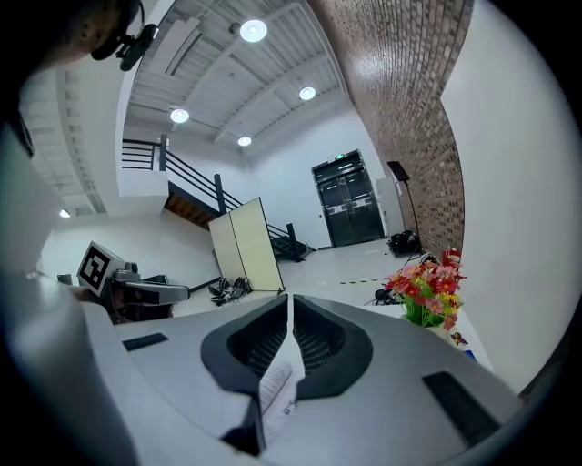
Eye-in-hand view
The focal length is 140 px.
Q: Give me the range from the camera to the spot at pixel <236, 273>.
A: approx. 116.8 in
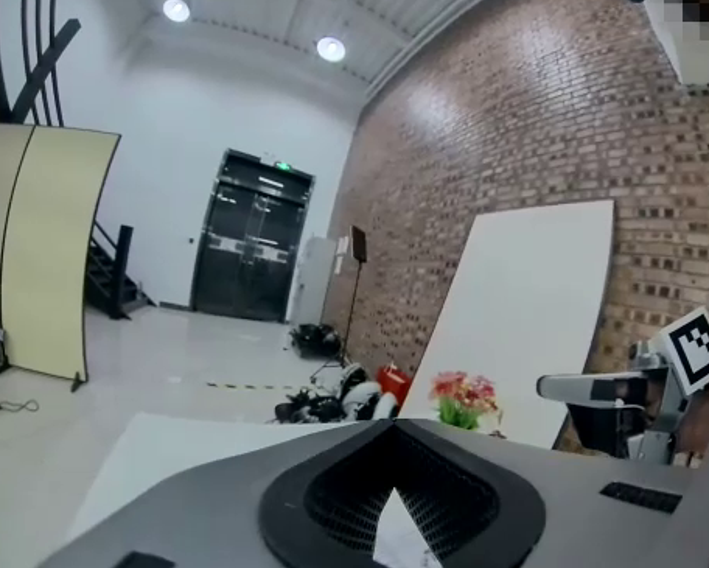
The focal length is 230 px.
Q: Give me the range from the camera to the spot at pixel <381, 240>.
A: approx. 112.0 in
